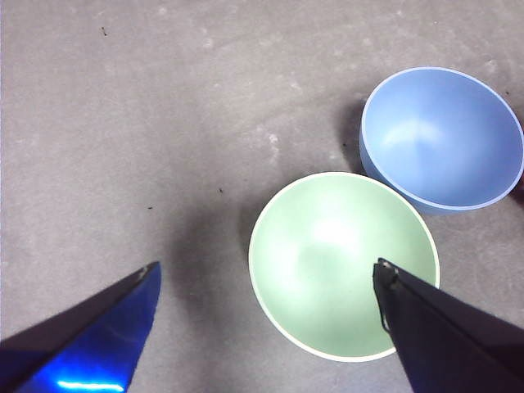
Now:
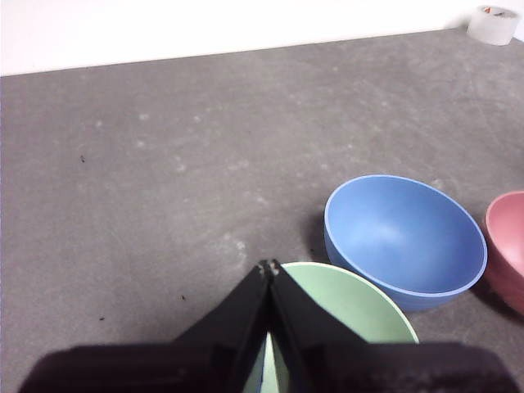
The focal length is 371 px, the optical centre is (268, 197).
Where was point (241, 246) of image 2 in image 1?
[274, 139]
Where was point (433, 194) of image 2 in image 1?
[484, 93]
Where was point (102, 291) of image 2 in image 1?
[147, 182]
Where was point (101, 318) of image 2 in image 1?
[150, 207]
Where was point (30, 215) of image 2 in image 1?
[65, 101]
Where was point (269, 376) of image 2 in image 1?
[298, 264]
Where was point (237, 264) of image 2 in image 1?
[269, 158]
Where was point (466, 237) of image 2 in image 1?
[507, 143]
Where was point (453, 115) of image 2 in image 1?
out of view
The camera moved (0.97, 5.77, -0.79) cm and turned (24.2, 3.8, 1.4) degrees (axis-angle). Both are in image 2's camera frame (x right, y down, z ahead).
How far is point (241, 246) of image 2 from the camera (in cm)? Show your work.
Match in image 1: (274, 139)
Lens distortion: small
With the camera's turn undone = (274, 139) rotated by (-24.2, -3.8, -1.4) degrees = (249, 299)
Parallax in y = 299 - 246 = 53 px
Pixels from centre = 299 - 197 = 102 px
Depth = (focal length * move down - pixels from centre * move ahead) / parallax = (371 * 5.77 - 102 * (-0.79)) / 53 = (2140.67 - (-80.58)) / 53 = 2221.25 / 53 = 41.9 cm
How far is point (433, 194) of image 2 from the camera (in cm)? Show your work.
Match in image 1: (484, 93)
Lens distortion: small
With the camera's turn undone = (484, 93) rotated by (-24.2, -3.8, -1.4) degrees = (446, 249)
Parallax in y = 249 - 194 = 55 px
Pixels from centre = 249 - 197 = 52 px
Depth = (focal length * move down - pixels from centre * move ahead) / parallax = (371 * 5.77 - 52 * (-0.79)) / 55 = (2140.67 - (-41.08)) / 55 = 2181.75 / 55 = 39.7 cm
